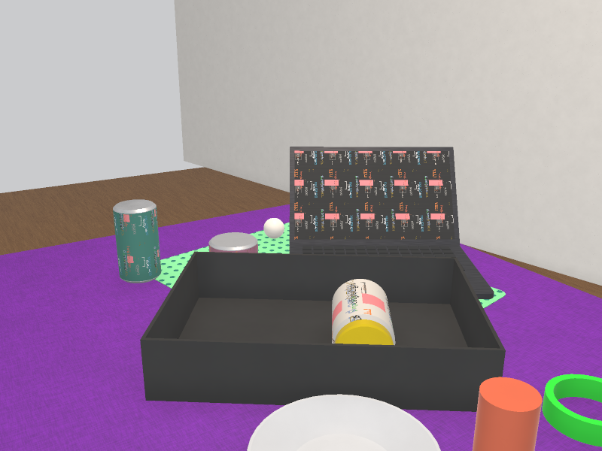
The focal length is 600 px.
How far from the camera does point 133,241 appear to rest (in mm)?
928

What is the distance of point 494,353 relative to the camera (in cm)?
61.8

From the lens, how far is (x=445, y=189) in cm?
111.8

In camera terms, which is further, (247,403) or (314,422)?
(247,403)

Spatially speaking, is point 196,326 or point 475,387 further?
point 196,326

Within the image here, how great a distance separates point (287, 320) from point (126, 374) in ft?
0.747

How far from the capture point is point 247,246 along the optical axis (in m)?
1.019

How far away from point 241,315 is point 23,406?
0.981 ft

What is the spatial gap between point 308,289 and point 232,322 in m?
0.127

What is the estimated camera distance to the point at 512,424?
0.505 metres

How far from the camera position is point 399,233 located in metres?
1.097

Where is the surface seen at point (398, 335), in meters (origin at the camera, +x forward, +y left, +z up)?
(0.791, -0.128, -0.145)

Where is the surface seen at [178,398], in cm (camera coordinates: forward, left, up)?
(65.5, 13.3, -18.8)

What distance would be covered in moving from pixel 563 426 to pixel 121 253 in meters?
0.660

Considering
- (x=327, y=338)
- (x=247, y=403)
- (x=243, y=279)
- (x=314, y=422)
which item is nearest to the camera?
(x=314, y=422)

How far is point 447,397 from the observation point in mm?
637

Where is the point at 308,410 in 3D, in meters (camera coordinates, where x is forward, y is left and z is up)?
(0.615, -0.007, -0.189)

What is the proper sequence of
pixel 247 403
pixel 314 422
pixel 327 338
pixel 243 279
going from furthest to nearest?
pixel 243 279, pixel 327 338, pixel 247 403, pixel 314 422

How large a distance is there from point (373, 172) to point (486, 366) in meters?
0.561

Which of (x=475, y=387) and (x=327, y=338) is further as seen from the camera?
(x=327, y=338)

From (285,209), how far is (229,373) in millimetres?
729

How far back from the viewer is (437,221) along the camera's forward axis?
1.103 meters

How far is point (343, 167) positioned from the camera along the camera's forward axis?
1.127 m
